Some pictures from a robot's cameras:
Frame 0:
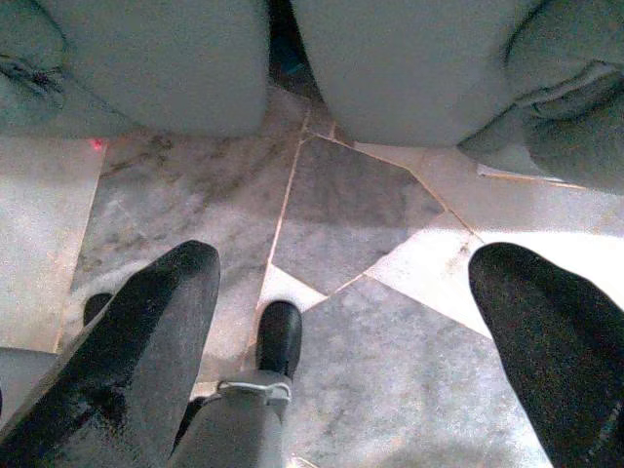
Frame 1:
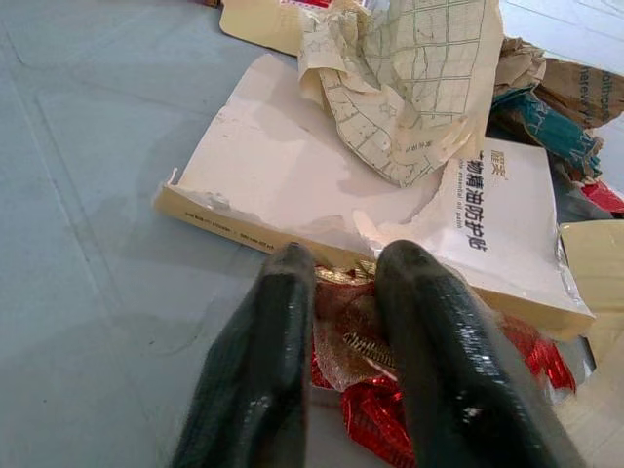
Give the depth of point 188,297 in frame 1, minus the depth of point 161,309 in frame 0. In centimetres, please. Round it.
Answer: 4 cm
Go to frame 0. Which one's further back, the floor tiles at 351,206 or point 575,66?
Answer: the floor tiles at 351,206
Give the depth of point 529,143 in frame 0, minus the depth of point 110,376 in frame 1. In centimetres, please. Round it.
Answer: 25 cm
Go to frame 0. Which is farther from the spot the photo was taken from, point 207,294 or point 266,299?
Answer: point 266,299
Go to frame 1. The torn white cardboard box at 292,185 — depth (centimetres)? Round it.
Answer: 14 cm
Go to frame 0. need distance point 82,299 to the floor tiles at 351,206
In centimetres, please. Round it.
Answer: 46 cm
